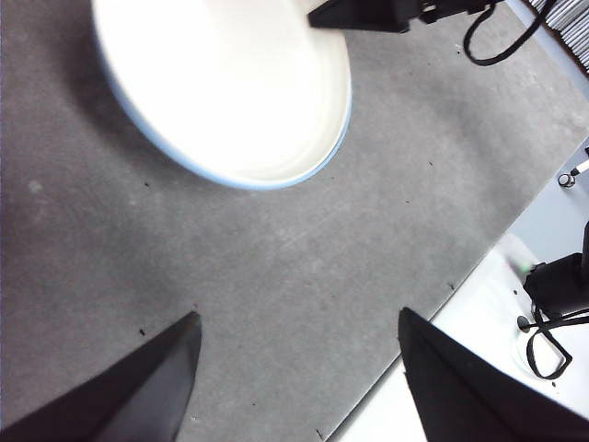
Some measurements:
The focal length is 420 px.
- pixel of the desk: (277, 277)
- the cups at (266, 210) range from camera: cups not visible
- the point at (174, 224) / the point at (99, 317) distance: 9.0 cm
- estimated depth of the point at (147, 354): 9.4 cm
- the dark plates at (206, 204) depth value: not in view
